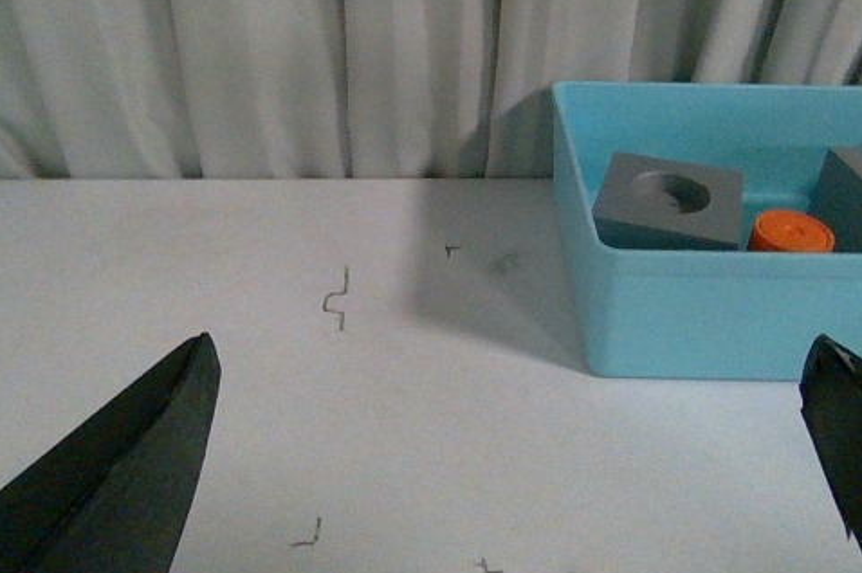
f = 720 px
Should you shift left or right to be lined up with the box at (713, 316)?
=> right
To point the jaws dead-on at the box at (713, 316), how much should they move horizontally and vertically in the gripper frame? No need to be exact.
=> right by 0.15 metres / down by 0.20 metres
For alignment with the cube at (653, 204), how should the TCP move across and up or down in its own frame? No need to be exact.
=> right by 0.14 metres / down by 0.17 metres
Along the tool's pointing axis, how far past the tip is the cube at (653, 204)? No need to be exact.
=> 0.32 metres
